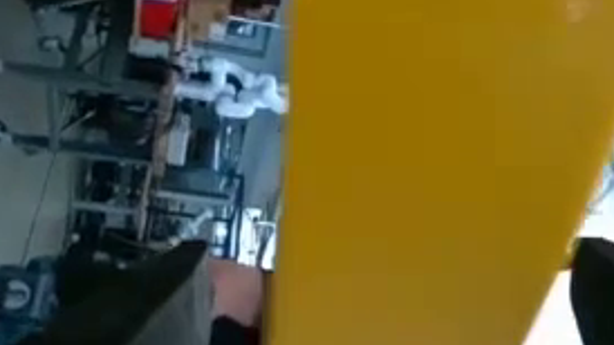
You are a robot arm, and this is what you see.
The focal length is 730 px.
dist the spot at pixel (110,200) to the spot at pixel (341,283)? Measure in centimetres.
~414.9 centimetres
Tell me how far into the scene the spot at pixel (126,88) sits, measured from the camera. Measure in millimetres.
Estimated at 3531 millimetres.
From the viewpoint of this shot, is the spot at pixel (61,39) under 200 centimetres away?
no
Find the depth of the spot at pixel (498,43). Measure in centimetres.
The camera is 6.5 centimetres from the spot at pixel (498,43).
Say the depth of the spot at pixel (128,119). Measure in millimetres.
It's roughly 3990 millimetres from the lens.
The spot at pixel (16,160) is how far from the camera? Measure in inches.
About 171.3 inches from the camera.
